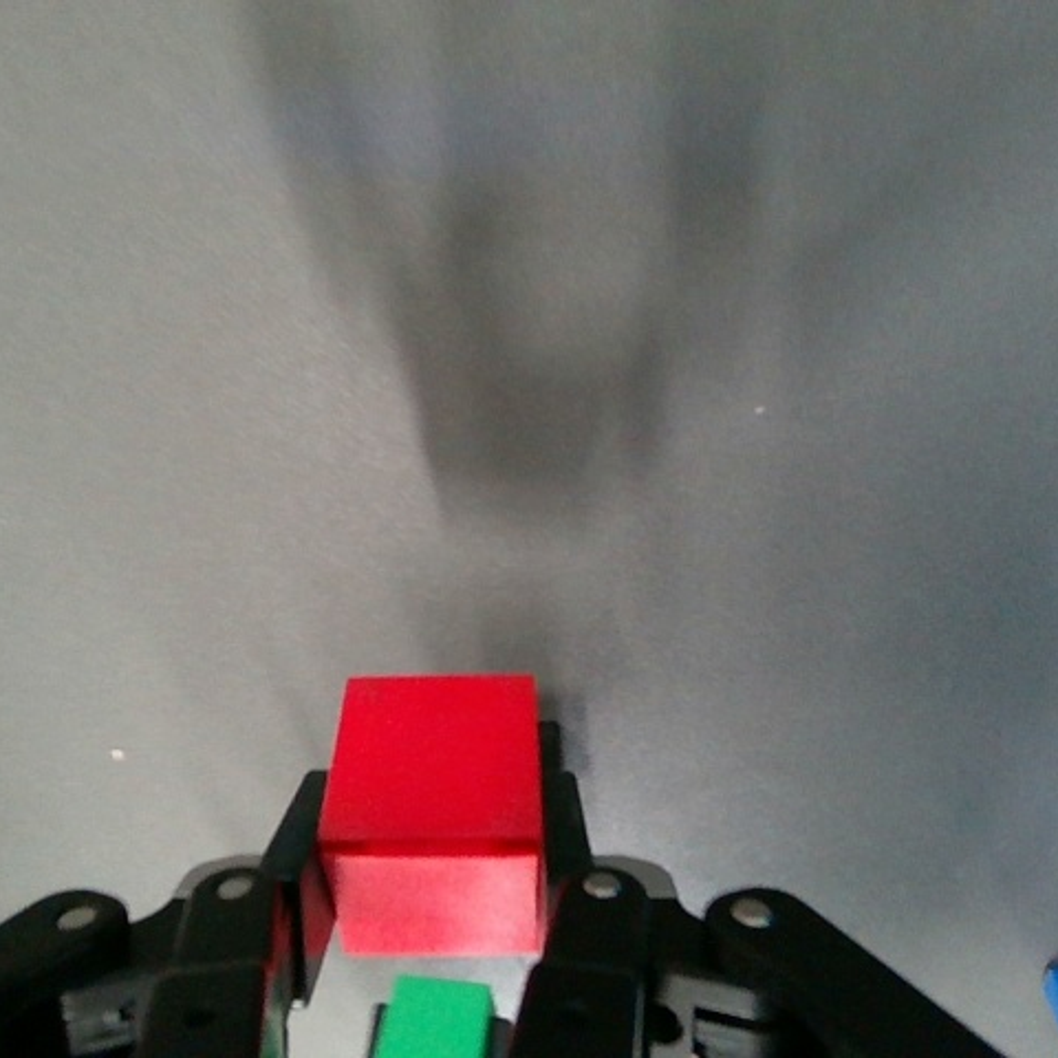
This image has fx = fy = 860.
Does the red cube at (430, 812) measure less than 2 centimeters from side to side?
nope
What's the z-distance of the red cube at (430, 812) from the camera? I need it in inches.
5.2 inches
